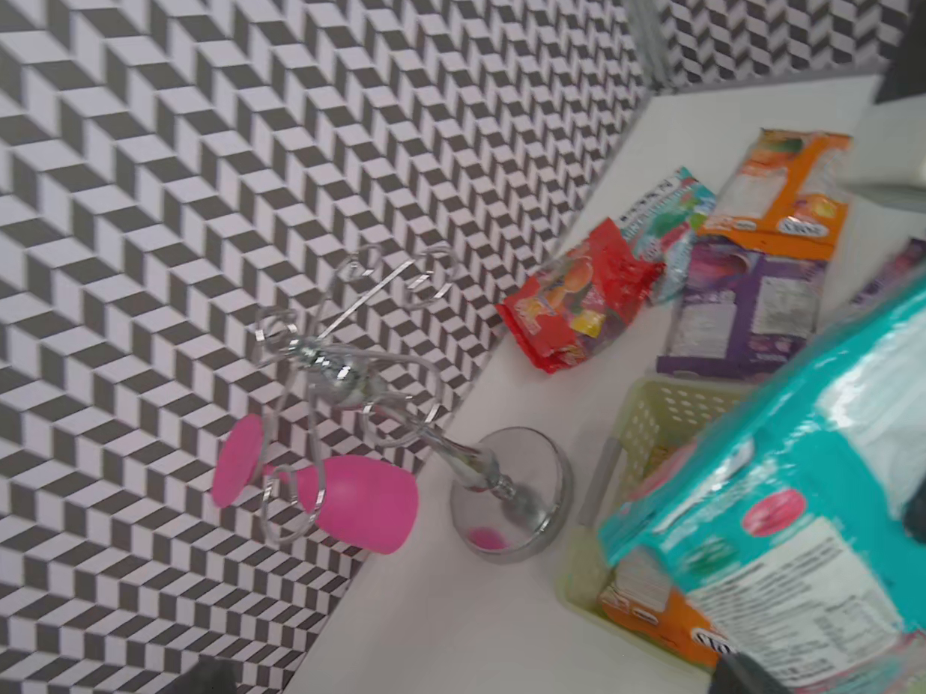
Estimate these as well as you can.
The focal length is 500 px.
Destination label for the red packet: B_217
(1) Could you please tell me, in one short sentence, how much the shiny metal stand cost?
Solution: I'm sorry, but the photo can't tell me its price.
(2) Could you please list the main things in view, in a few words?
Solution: Packets, a plastic basket, a metal stand, a cup
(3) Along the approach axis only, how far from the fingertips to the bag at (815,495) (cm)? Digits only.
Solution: 6.5
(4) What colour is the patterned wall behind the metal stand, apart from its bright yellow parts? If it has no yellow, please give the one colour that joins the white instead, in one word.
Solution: Black
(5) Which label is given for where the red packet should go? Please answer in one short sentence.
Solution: The red packet should go to B_217.
